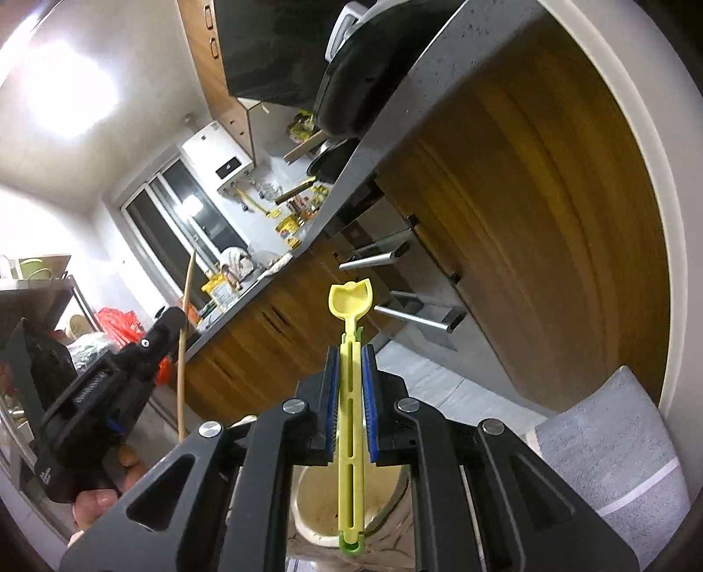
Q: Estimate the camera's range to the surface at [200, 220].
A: Depth: 197.4 centimetres.
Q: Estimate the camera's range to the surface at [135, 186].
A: Depth: 174.4 centimetres.
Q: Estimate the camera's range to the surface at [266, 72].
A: Depth: 90.4 centimetres.
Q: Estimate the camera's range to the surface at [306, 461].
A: Depth: 6.8 centimetres.
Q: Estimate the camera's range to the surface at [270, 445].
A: Depth: 6.2 centimetres.
